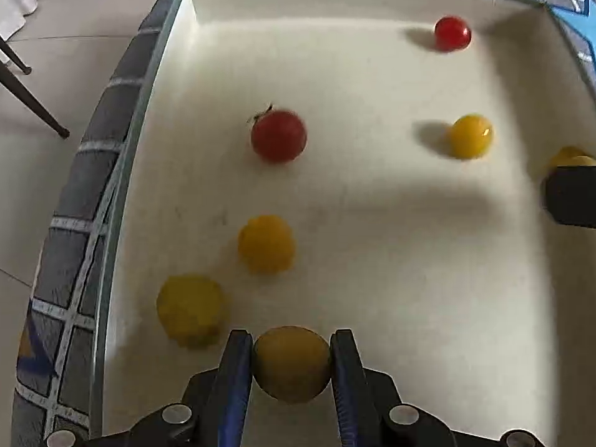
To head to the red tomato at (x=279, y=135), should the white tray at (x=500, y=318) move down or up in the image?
up

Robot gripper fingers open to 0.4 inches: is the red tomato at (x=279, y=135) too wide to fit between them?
yes

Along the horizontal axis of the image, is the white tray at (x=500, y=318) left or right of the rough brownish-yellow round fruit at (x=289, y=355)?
right

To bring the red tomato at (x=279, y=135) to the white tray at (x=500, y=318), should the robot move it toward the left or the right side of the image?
right

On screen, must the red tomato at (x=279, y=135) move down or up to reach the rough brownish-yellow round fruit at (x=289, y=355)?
down

